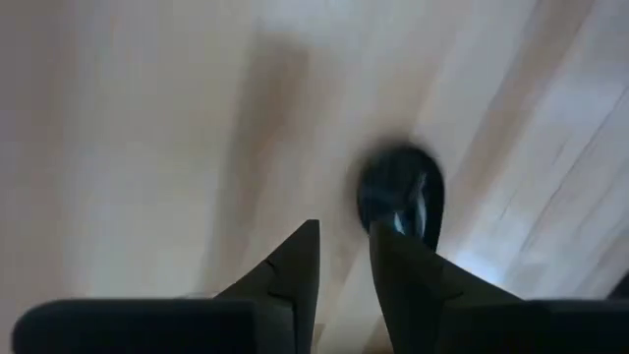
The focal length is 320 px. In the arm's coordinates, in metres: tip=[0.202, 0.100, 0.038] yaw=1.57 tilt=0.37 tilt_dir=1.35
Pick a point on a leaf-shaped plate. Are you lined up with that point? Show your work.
Leaf-shaped plate: at (402, 193)
Where the gripper would land: (305, 179)
Error right in the image ≈ 0.045 m
Error up in the image ≈ -0.009 m
Image right, in the arm's axes = (cos(yaw), sin(yaw)) = (cos(1.57), sin(1.57)) = (0.001, 1.000)
Image up, in the arm's axes = (-sin(yaw), cos(yaw)) = (-1.000, 0.001)
Move = error right × image right + error up × image up = 0.045 × (0.001, 1.000) + (-0.009) × (-1.000, 0.001) = (0.009, 0.045) m
New position = tip + move = (0.202, 0.100) + (0.009, 0.045) = (0.211, 0.145) m
Length of the move = √(0.009² + 0.045²) = 0.046 m
Lined up (within 0.02 m)? 0.046 ≥ 0.02, so no
